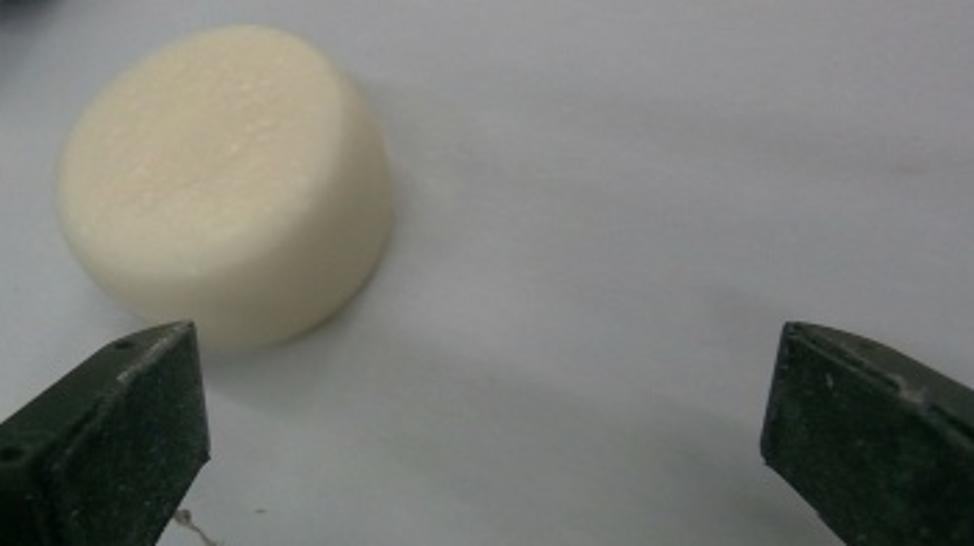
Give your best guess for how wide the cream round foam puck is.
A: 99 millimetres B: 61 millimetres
B
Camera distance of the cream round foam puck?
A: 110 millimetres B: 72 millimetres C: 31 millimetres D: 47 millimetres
A
